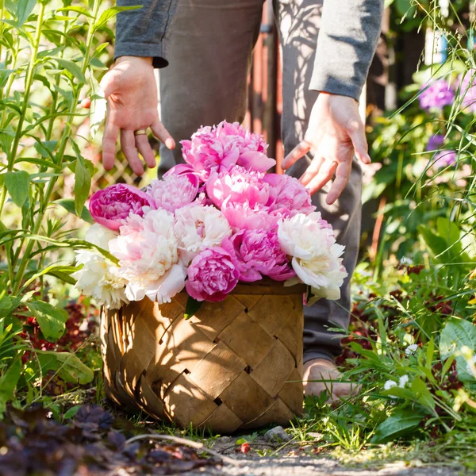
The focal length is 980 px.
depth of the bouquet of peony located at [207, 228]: 1.48 m
